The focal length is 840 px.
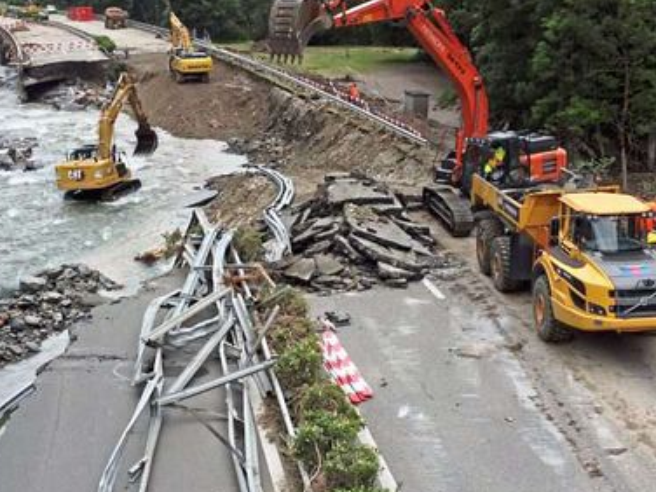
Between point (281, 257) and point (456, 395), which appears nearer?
point (456, 395)

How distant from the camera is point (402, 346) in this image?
49.7 feet

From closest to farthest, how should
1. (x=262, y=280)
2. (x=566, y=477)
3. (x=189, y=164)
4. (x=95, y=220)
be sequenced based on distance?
1. (x=566, y=477)
2. (x=262, y=280)
3. (x=95, y=220)
4. (x=189, y=164)

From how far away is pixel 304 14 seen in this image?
18.8m

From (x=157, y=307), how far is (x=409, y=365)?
573cm

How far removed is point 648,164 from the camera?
94.2ft

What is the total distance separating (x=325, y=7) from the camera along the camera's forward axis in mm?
19632

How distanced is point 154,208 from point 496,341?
1585 cm

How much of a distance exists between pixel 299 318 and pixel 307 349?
2255 millimetres

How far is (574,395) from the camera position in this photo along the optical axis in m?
13.3

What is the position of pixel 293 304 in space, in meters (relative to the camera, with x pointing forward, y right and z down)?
(16.32, -0.68, 1.14)

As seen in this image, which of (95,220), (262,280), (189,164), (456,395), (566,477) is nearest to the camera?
(566,477)

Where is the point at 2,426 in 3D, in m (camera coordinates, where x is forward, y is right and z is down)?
(13.40, -5.36, 2.97)

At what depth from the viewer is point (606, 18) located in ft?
80.3

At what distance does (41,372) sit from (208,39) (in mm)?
55900

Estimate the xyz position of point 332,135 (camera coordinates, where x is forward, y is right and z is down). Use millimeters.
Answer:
(33383, 129, -4417)

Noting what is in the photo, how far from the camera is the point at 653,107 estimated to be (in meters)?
25.4

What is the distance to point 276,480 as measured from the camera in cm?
1099

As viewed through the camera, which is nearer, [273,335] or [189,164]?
[273,335]

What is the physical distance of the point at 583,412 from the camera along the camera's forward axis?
503 inches

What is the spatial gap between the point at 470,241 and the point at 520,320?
5055 millimetres

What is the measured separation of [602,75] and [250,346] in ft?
51.5

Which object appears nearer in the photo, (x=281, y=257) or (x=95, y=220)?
(x=281, y=257)
